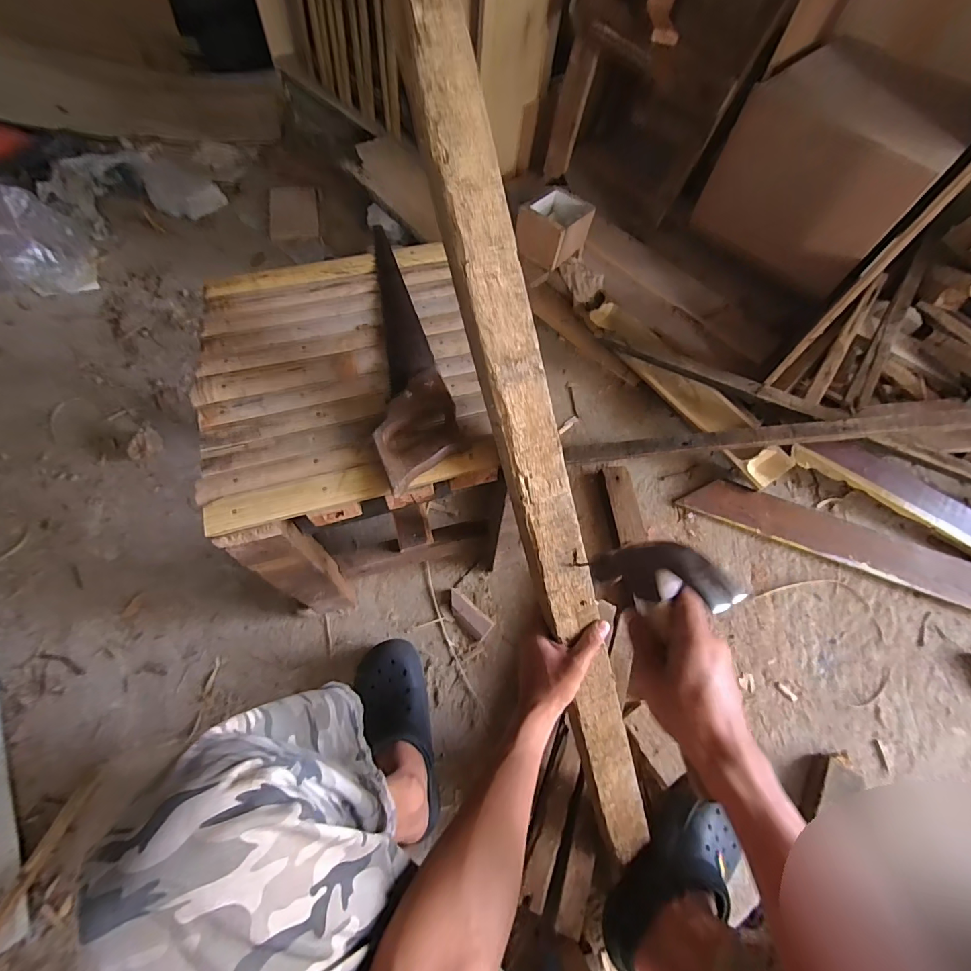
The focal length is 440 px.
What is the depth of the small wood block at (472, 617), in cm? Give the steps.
Opposite edges: (449, 590), (491, 630)
Actual span ≈ 10.4 cm
Span in the image = √((491 - 449)² + (630 - 590)²) = 58 px
Depth = focal length × actual span / span in the image = 440 × 10.4 / 58 = 78.9 cm
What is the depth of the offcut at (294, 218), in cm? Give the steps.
Opposite edges: (294, 186), (294, 242)
Actual span ≈ 15.9 cm
Span in the image = 242 - 186 = 56 px
Depth = focal length × actual span / span in the image = 440 × 15.9 / 56 = 124.9 cm
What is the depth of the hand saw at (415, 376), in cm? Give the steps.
Opposite edges: (372, 227), (448, 456)
Actual span ≈ 29.2 cm
Span in the image = √((448 - 372)² + (456 - 227)²) = 241 px
Depth = focal length × actual span / span in the image = 440 × 29.2 / 241 = 53.3 cm
